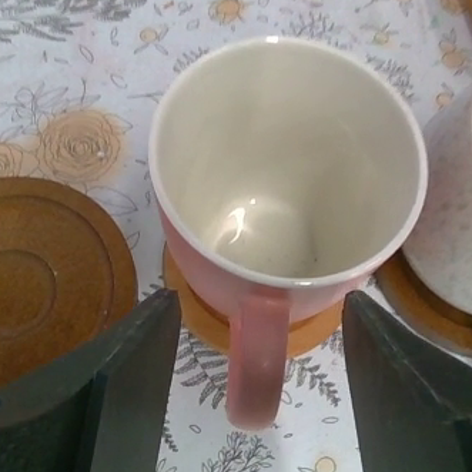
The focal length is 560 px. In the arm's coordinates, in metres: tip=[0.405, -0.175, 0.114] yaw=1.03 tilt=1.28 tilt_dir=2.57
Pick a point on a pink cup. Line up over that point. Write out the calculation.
Pink cup: at (290, 168)
Going straight down, the gripper lands at: (257, 307)
Error right in the image ≈ 0.018 m
Error up in the image ≈ 0.074 m
Image right, in the arm's axes = (cos(yaw), sin(yaw)) = (cos(1.03), sin(1.03)) = (0.515, 0.857)
Image up, in the arm's axes = (-sin(yaw), cos(yaw)) = (-0.857, 0.515)
Move = error right × image right + error up × image up = 0.018 × (0.515, 0.857) + 0.074 × (-0.857, 0.515) = (-0.054, 0.054) m
Goal = tip + move = (0.405, -0.175) + (-0.054, 0.054) = (0.351, -0.121) m
Length of the move = √((-0.054)² + 0.054²) = 0.076 m
Lined up before the move (within 0.02 m)? 0.076 ≥ 0.02, so no
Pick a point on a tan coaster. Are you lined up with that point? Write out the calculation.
Tan coaster: at (10, 270)
Going straight down, the gripper lands at: (257, 307)
Error right in the image ≈ -0.099 m
Error up in the image ≈ 0.039 m
Image right, in the arm's axes = (cos(yaw), sin(yaw)) = (cos(1.03), sin(1.03)) = (0.515, 0.857)
Image up, in the arm's axes = (-sin(yaw), cos(yaw)) = (-0.857, 0.515)
Move = error right × image right + error up × image up = -0.099 × (0.515, 0.857) + 0.039 × (-0.857, 0.515) = (-0.084, -0.065) m
Goal = tip + move = (0.405, -0.175) + (-0.084, -0.065) = (0.321, -0.240) m
Length of the move = √((-0.084)² + (-0.065)²) = 0.106 m
Lined up (within 0.02 m)? 0.106 ≥ 0.02, so no
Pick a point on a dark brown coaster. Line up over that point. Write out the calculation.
Dark brown coaster: at (467, 334)
Going straight down, the gripper lands at: (257, 307)
Error right in the image ≈ 0.103 m
Error up in the image ≈ 0.015 m, ignoring height (the point only appears below the landing spot because of the viewpoint)
Image right, in the arm's axes = (cos(yaw), sin(yaw)) = (cos(1.03), sin(1.03)) = (0.515, 0.857)
Image up, in the arm's axes = (-sin(yaw), cos(yaw)) = (-0.857, 0.515)
Move = error right × image right + error up × image up = 0.103 × (0.515, 0.857) + 0.015 × (-0.857, 0.515) = (0.040, 0.096) m
Goal = tip + move = (0.405, -0.175) + (0.040, 0.096) = (0.445, -0.079) m
Length of the move = √(0.040² + 0.096²) = 0.104 m
Lined up before the move (within 0.02 m)? 0.104 ≥ 0.02, so no
